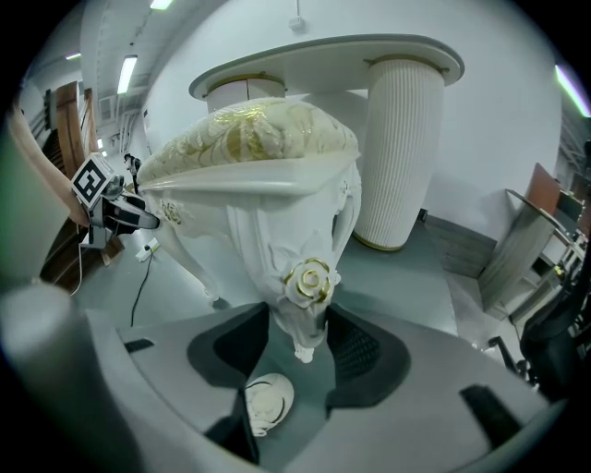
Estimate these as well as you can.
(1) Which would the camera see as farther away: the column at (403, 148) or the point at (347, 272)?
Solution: The point at (347, 272), it's more distant.
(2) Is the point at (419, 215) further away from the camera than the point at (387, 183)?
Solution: Yes
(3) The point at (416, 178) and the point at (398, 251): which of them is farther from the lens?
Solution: Farther: the point at (398, 251)
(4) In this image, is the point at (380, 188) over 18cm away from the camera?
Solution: Yes
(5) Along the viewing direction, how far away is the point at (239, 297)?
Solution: Roughly 42.6cm.
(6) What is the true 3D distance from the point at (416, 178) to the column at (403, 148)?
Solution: About 11.0cm apart.
